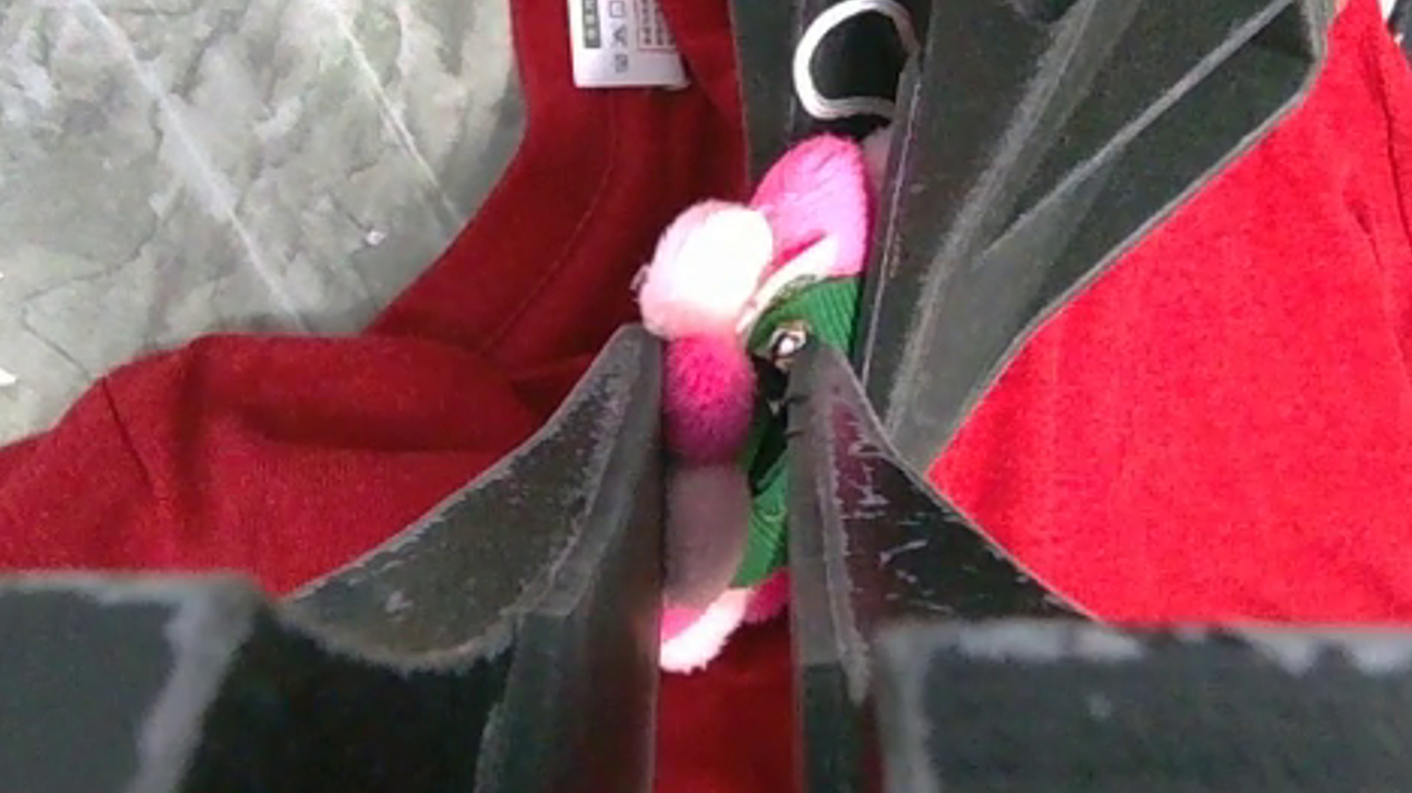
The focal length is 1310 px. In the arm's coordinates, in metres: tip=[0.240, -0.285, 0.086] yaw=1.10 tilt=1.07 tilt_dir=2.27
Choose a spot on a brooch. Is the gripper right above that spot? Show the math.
Brooch: pixel (740, 312)
Spot straight below the gripper: (514, 342)
Error right in the image ≈ -0.008 m (measured in the arm's xy plane; from this camera angle, the point appears right of the landing spot)
Error up in the image ≈ 0.006 m
Image right, in the arm's axes = (cos(yaw), sin(yaw)) = (cos(1.10), sin(1.10)) = (0.454, 0.891)
Image up, in the arm's axes = (-sin(yaw), cos(yaw)) = (-0.891, 0.454)
Move = error right × image right + error up × image up = -0.008 × (0.454, 0.891) + 0.006 × (-0.891, 0.454) = (-0.009, -0.004) m
Target = tip + move = (0.240, -0.285) + (-0.009, -0.004) = (0.231, -0.289) m
Distance to move = √((-0.009)² + (-0.004)²) = 0.010 m
Lined up (within 0.02 m)? 0.010 < 0.02, so yes
